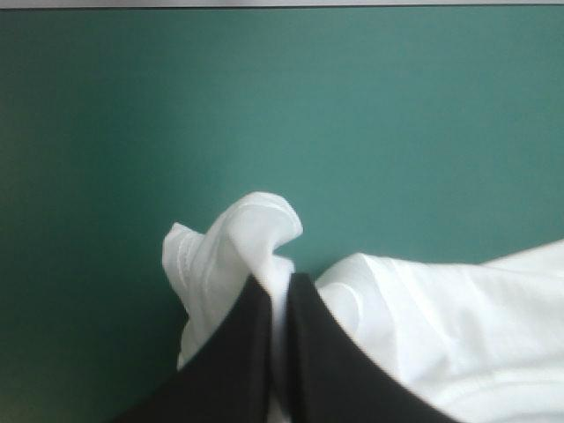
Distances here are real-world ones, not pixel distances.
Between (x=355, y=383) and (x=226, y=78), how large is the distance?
0.251 meters

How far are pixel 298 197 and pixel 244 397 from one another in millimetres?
216

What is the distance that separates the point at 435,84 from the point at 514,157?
0.237ft

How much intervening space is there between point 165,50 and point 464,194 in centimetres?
21.9

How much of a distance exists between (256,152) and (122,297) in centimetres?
11.8

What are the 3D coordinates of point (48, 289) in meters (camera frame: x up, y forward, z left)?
(-0.055, 0.241, 0.126)

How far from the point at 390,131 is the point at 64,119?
0.209 metres

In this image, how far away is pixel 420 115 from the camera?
302 millimetres

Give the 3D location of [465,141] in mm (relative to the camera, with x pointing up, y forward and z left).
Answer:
(33, 300, -128)

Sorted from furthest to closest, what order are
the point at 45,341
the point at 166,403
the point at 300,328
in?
the point at 45,341 → the point at 300,328 → the point at 166,403

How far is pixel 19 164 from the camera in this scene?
0.258m

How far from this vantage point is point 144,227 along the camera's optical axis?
0.841ft

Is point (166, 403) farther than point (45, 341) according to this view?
No

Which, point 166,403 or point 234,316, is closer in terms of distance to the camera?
point 166,403

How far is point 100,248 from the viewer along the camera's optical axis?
25.1 cm

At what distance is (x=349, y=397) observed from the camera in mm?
64

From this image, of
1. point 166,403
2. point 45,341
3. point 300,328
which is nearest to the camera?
point 166,403

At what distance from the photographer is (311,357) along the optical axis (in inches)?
3.03

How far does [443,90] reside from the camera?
1.005ft

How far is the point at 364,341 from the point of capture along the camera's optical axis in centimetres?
21.8

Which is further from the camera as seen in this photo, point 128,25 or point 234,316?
point 128,25

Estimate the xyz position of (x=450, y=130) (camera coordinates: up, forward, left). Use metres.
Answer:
(0.041, 0.301, -0.119)

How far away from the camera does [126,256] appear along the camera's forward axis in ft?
0.822
